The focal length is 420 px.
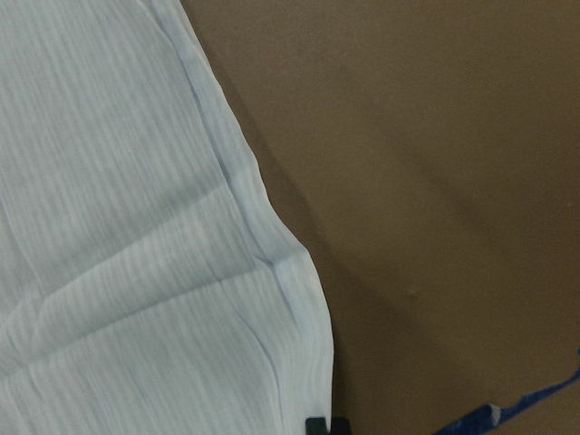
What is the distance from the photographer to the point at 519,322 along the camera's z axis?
0.581ft

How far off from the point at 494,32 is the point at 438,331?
0.138m

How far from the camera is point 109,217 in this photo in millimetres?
207

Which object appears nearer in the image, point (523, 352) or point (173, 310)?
point (523, 352)

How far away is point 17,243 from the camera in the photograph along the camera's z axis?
0.697ft

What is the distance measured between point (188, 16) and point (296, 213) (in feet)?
0.380

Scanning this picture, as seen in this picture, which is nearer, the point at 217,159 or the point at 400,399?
the point at 400,399

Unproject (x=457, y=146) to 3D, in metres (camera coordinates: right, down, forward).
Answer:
(0.075, -0.031, 0.189)

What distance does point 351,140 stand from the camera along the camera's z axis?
0.642 ft

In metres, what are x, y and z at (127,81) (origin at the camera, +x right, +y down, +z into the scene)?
(-0.083, -0.069, 0.213)

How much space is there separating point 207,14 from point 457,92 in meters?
0.129

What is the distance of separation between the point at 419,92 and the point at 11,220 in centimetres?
21.2

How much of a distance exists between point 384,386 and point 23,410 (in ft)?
0.569

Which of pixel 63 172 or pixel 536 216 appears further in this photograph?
pixel 63 172

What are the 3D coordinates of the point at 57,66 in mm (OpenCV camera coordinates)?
(-123, -79, 221)

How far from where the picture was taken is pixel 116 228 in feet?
0.676

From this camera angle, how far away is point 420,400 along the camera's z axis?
0.179 m

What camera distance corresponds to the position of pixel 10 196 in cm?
21.6

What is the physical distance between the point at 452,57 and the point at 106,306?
0.201 m

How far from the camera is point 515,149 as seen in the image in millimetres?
185

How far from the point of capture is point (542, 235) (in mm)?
180
